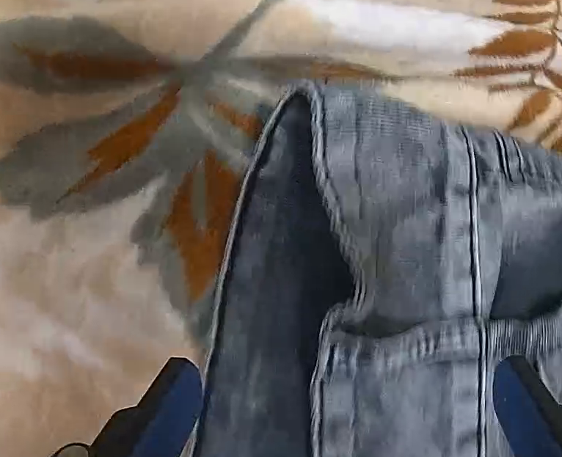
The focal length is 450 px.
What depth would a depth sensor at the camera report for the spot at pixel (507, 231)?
Roughly 15.9 centimeters
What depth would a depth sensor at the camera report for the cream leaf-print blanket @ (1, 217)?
Roughly 13.9 centimeters
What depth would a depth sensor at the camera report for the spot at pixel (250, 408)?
Roughly 13.6 centimeters
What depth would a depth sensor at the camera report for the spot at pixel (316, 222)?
Roughly 14.2 centimeters
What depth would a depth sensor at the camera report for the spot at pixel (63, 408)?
Roughly 13.4 centimeters
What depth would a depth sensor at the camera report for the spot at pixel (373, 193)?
Roughly 14.3 centimeters
